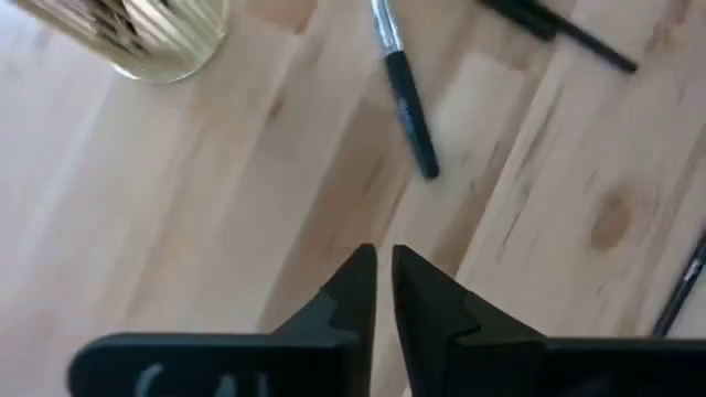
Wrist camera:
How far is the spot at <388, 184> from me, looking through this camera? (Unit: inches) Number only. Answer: 7.5
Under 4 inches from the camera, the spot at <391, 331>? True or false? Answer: false
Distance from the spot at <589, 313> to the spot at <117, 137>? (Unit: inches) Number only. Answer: 10.7
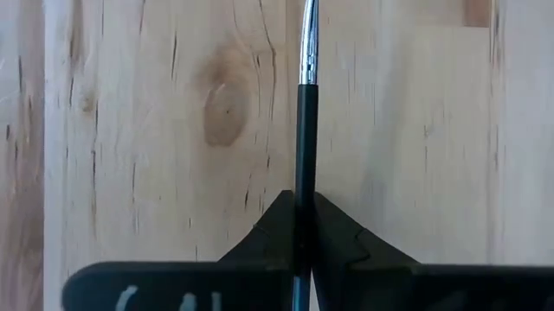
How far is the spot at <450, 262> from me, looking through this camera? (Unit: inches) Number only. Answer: 4.1
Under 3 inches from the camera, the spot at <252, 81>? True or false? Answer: false
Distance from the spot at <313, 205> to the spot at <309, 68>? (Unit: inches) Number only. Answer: 1.8
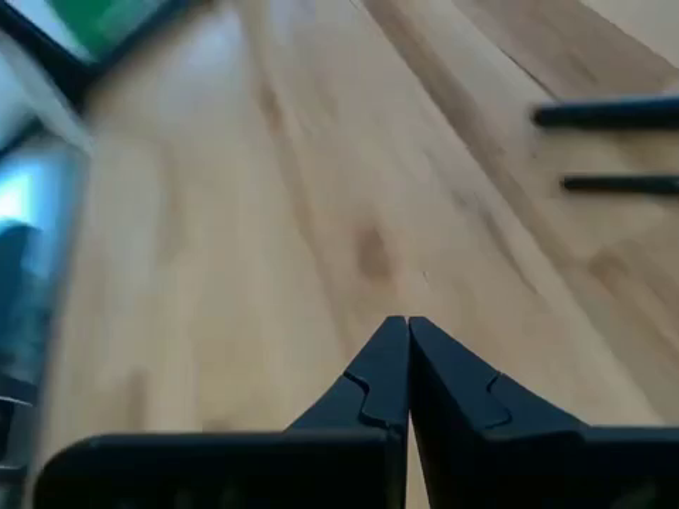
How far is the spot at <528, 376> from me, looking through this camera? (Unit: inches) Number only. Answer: 6.2
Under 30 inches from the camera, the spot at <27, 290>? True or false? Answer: true
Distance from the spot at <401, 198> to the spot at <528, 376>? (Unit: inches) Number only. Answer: 4.3
